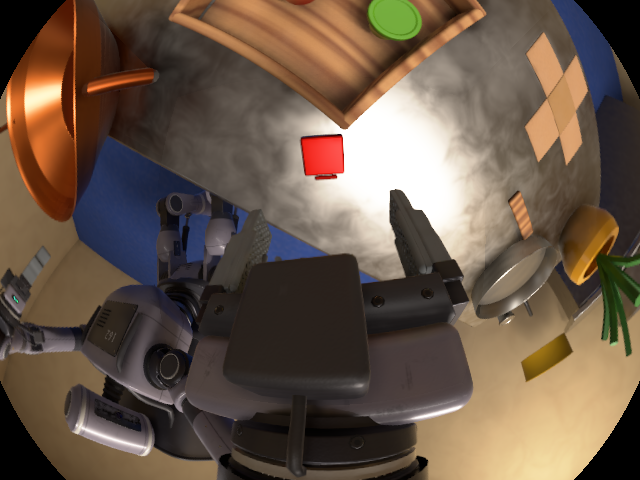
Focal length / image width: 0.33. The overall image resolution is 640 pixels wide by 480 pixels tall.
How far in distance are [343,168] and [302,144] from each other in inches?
2.70

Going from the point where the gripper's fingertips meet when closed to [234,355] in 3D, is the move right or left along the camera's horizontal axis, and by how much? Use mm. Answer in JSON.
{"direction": "left", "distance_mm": 23}

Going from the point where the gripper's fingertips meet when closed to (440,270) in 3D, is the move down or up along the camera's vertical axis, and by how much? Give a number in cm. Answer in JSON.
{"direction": "down", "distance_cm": 3.3}

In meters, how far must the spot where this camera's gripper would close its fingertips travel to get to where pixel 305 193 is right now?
0.189

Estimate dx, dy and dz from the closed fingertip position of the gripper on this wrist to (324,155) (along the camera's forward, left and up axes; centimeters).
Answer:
(12.2, -0.1, 9.9)

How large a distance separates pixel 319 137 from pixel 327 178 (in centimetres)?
6.1

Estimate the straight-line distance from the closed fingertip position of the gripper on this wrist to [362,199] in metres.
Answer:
0.199

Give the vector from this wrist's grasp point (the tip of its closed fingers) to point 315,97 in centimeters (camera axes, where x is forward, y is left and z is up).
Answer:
(3.3, 1.0, 13.3)

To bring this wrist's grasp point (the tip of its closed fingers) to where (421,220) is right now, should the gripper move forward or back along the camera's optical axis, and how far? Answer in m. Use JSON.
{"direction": "back", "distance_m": 0.049}

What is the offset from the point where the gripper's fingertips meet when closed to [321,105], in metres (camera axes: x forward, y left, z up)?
(0.039, 0.003, 0.126)

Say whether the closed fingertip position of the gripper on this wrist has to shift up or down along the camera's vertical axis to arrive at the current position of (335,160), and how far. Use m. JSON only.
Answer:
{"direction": "up", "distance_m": 0.093}

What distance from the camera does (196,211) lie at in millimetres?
958

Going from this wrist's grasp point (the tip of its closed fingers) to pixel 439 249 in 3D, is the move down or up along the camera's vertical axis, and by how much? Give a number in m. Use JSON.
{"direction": "down", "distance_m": 0.024}

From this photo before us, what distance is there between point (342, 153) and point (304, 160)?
0.179 ft

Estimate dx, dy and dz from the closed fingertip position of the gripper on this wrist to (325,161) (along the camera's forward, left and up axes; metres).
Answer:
(0.128, -0.003, 0.092)

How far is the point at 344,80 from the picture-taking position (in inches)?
8.38

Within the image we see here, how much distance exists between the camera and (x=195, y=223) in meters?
1.369

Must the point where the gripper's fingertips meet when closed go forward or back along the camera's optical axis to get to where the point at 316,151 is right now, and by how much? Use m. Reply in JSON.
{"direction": "forward", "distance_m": 0.118}

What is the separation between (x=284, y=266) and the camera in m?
0.056

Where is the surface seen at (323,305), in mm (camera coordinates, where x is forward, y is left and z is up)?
(45, -1, -14)
